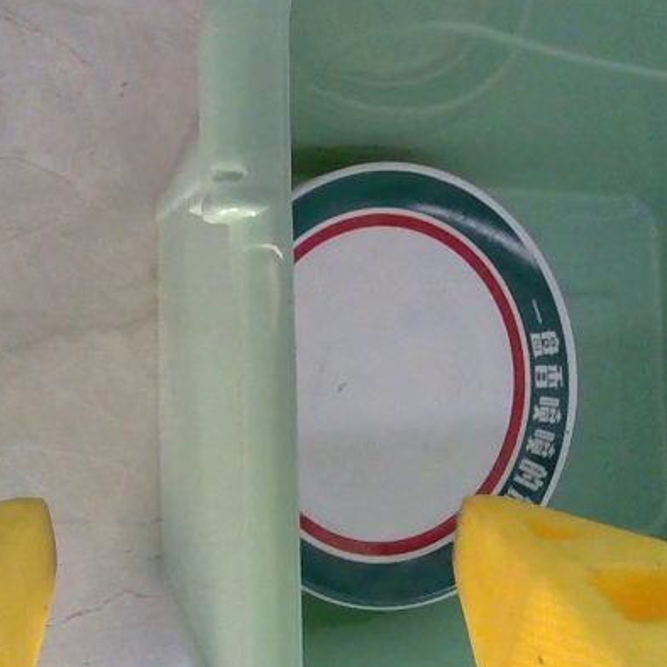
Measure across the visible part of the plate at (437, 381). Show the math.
Real span ≈ 18.0 cm
Edge pixels: (432, 170), (441, 598)
Span in pixels = √((441 − 432)² + (598 − 170)²) = 428 px
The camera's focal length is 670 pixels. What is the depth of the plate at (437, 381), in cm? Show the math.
Distance from the camera = focal length × real span / span in pixels = 670 × 18.0 / 428 = 28.2 cm
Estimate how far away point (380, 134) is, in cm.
26.8
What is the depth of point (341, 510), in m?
0.280
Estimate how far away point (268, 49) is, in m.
0.120
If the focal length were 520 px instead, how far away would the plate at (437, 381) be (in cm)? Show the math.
Distance from the camera = focal length × real span / span in pixels = 520 × 18.0 / 428 = 21.9 cm
